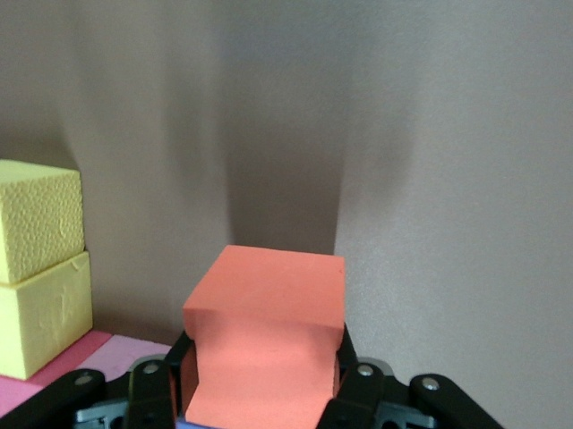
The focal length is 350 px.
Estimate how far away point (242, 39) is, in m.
0.20
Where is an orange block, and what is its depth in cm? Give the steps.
Position in the image: (263, 315)
Opposite edges: (190, 336), (341, 339)
Span in pixels = sqrt((341 - 190)^2 + (339 - 336)^2) = 151 px
Real span ≈ 6.0 cm
Depth = focal length * real span / span in pixels = 350 * 6.0 / 151 = 13.9 cm
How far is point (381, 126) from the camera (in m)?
0.20
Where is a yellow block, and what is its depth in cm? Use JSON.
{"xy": [45, 308], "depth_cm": 21.9}
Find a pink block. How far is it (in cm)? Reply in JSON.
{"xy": [114, 357], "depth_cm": 24.3}
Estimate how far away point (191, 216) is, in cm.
23.1
